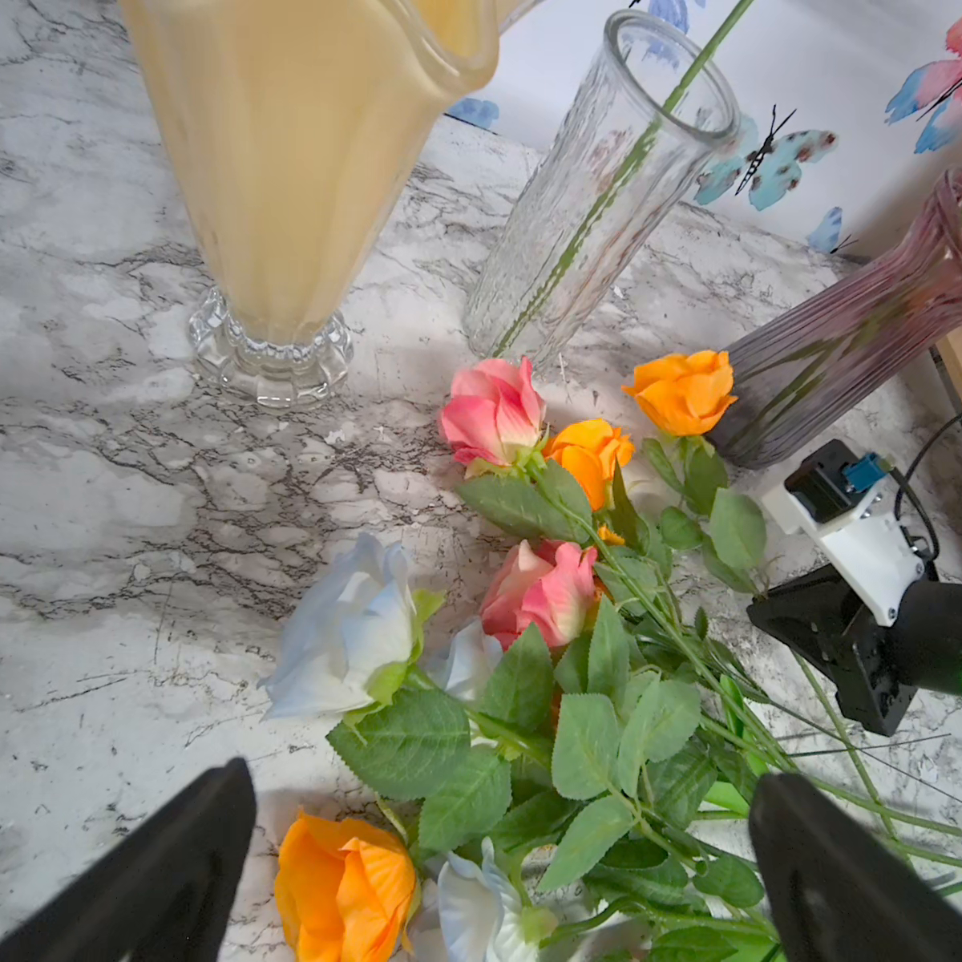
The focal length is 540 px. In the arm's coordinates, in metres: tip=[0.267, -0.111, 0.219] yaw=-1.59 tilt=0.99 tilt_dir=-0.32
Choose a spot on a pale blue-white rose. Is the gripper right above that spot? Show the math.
Pale blue-white rose: pixel (345, 636)
Spot straight below the gripper: (326, 782)
Error right in the image ≈ -0.015 m, ignoring height (the point only appears right of the landing spot because of the viewpoint)
Error up in the image ≈ 0.045 m
Image right, in the arm's axes = (cos(yaw), sin(yaw)) = (cos(-1.59), sin(-1.59)) = (-0.019, -1.000)
Image up, in the arm's axes = (-sin(yaw), cos(yaw)) = (1.000, -0.019)
Move = error right × image right + error up × image up = -0.015 × (-0.019, -1.000) + 0.045 × (1.000, -0.019) = (0.045, 0.014) m
New position = tip + move = (0.267, -0.111) + (0.045, 0.014) = (0.312, -0.097) m
Distance to move = √(0.045² + 0.014²) = 0.047 m
Lined up (within 0.02 m)? 0.047 ≥ 0.02, so no
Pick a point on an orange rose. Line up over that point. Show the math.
Orange rose: pixel (345, 887)
Spot straight below the gripper: (326, 782)
Error right in the image ≈ 0.006 m
Error up in the image ≈ -0.034 m
Image right, in the arm's axes = (cos(yaw), sin(yaw)) = (cos(-1.59), sin(-1.59)) = (-0.019, -1.000)
Image up, in the arm's axes = (-sin(yaw), cos(yaw)) = (1.000, -0.019)
Move = error right × image right + error up × image up = 0.006 × (-0.019, -1.000) + (-0.034) × (1.000, -0.019) = (-0.034, -0.005) m
New position = tip + move = (0.267, -0.111) + (-0.034, -0.005) = (0.233, -0.116) m
Distance to move = √((-0.034)² + (-0.005)²) = 0.034 m
Already lined up (within 0.02 m)? 0.034 ≥ 0.02, so no
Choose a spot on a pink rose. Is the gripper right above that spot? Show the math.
Pink rose: pixel (543, 583)
Spot straight below the gripper: (326, 782)
Error right in the image ≈ 0.080 m
Error up in the image ≈ 0.083 m
Image right, in the arm's axes = (cos(yaw), sin(yaw)) = (cos(-1.59), sin(-1.59)) = (-0.019, -1.000)
Image up, in the arm's axes = (-sin(yaw), cos(yaw)) = (1.000, -0.019)
Move = error right × image right + error up × image up = 0.080 × (-0.019, -1.000) + 0.083 × (1.000, -0.019) = (0.081, -0.082) m
New position = tip + move = (0.267, -0.111) + (0.081, -0.082) = (0.348, -0.193) m
Distance to move = √(0.081² + (-0.082)²) = 0.115 m
Lined up (within 0.02 m)? 0.115 ≥ 0.02, so no
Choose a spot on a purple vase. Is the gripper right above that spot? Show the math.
Purple vase: pixel (810, 362)
Spot straight below the gripper: (326, 782)
Error right in the image ≈ 0.274 m
Error up in the image ≈ 0.242 m
Image right, in the arm's axes = (cos(yaw), sin(yaw)) = (cos(-1.59), sin(-1.59)) = (-0.019, -1.000)
Image up, in the arm's axes = (-sin(yaw), cos(yaw)) = (1.000, -0.019)
Move = error right × image right + error up × image up = 0.274 × (-0.019, -1.000) + 0.242 × (1.000, -0.019) = (0.237, -0.279) m
New position = tip + move = (0.267, -0.111) + (0.237, -0.279) = (0.504, -0.390) m
Distance to move = √(0.237² + (-0.279)²) = 0.366 m
Lined up (within 0.02 m)? 0.366 ≥ 0.02, so no
